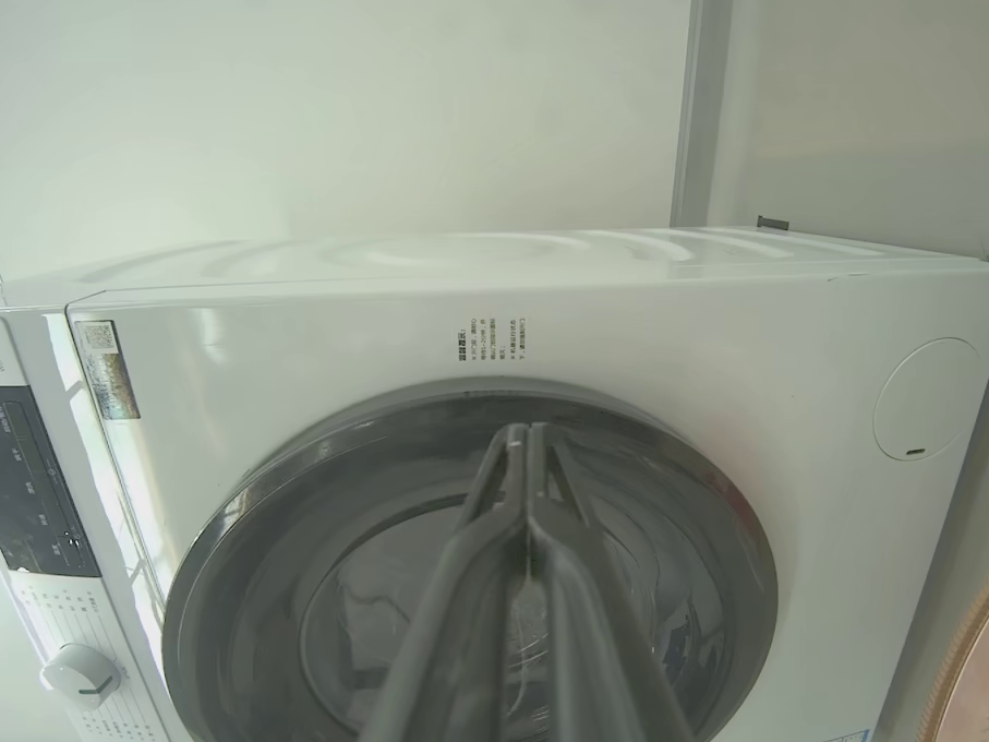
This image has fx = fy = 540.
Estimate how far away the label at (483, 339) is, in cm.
38.8
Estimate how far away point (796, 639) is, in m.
0.547
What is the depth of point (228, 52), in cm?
77.9
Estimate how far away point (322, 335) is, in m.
0.367
